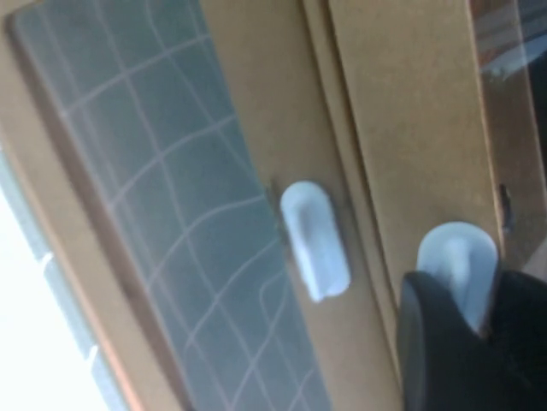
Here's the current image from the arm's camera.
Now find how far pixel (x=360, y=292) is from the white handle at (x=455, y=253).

5.5 cm.

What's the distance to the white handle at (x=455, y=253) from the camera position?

11.0 cm.

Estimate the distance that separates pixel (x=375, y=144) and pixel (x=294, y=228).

4.8 cm.

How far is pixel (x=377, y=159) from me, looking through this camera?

11.5 cm.

